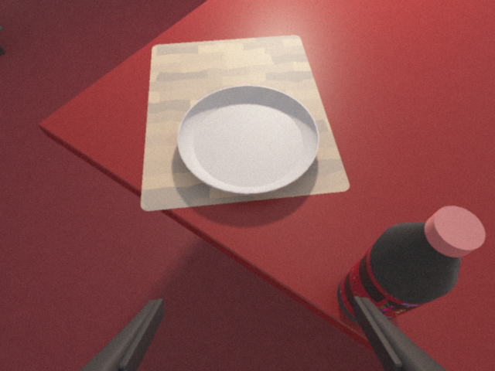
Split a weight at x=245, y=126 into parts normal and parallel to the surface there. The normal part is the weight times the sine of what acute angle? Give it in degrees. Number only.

90

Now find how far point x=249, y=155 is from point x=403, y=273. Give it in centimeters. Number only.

28

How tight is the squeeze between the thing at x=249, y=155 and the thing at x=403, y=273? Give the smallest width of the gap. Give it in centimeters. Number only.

13

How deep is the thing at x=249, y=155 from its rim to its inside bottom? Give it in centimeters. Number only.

2

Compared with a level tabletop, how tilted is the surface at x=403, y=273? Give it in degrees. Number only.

65

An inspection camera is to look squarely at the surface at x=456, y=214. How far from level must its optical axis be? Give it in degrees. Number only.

90

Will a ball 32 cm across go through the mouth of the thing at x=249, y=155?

No

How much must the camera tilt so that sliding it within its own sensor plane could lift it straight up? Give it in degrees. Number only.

58

